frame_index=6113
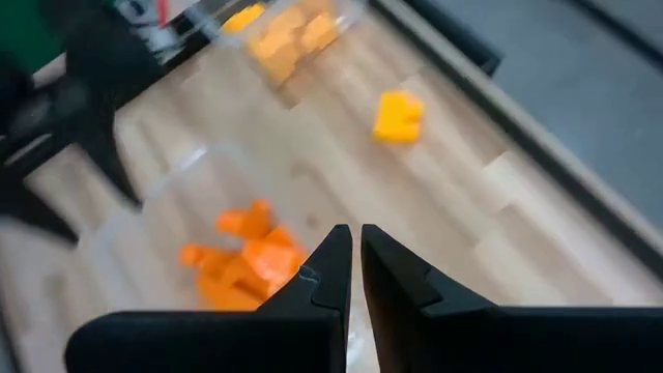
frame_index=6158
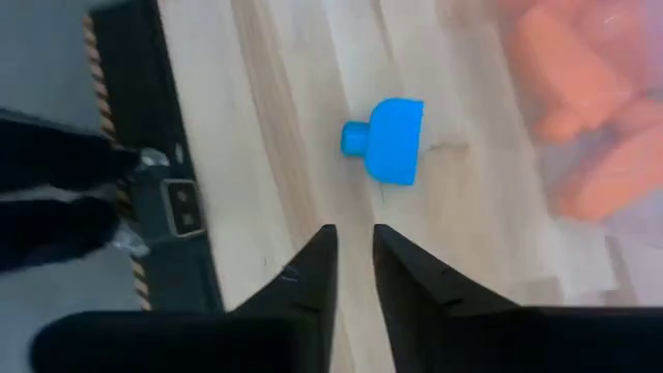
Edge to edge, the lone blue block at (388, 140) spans 58 millimeters.
